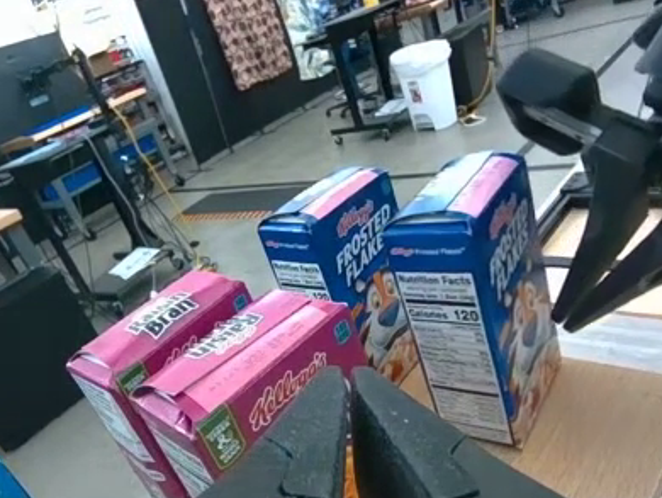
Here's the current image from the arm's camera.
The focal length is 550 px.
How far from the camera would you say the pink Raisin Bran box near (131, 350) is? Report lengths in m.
0.213 meters
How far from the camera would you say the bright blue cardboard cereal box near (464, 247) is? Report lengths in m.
0.217 meters
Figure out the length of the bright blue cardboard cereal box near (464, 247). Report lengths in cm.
13.7 centimeters
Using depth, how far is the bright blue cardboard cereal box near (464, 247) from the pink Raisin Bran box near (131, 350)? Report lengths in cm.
13.7 centimeters
